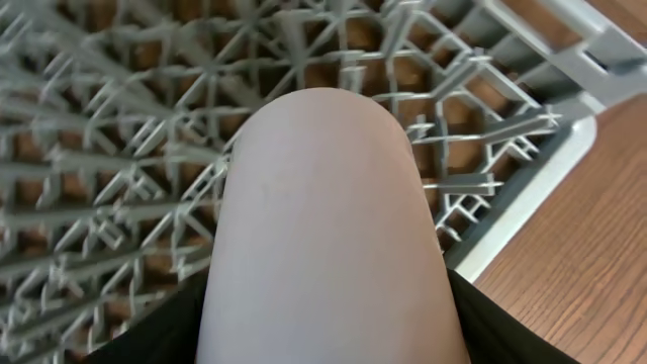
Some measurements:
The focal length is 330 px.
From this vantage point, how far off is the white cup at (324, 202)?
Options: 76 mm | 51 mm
76 mm
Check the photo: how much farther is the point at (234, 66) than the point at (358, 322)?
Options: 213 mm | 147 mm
213 mm
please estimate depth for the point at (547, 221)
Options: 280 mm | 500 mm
280 mm
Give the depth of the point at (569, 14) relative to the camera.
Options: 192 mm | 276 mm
192 mm
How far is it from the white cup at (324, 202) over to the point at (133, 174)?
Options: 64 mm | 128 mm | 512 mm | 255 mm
255 mm
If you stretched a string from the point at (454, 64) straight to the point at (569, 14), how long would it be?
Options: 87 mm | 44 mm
87 mm
